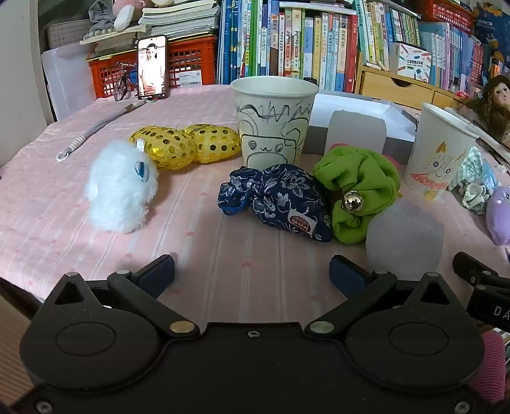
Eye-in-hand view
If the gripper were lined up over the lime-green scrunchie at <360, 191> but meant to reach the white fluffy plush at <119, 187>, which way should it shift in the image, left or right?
left

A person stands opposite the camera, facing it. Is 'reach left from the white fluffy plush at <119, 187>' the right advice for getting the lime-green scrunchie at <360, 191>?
yes

